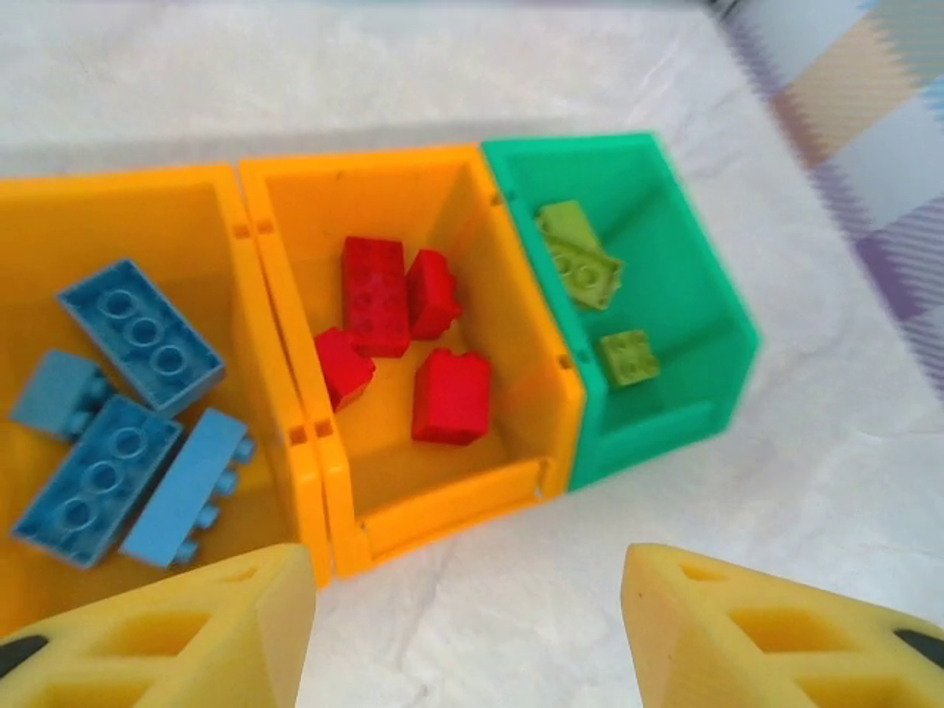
Judging sizes from this photo as if everything were the same distance away, would you overestimate or underestimate the size of the small green brick at (x=630, y=362) relative to the blue brick at (x=158, y=353)?
underestimate
Suppose the image is cut in two down the middle and only the right piece is saved. Is the small green brick at (x=630, y=362) in the saved piece?
yes
Which direction should the small green brick at (x=630, y=362) be nudged, left or right, to bring it sideways toward the blue brick at (x=158, y=353) in the picture?
left
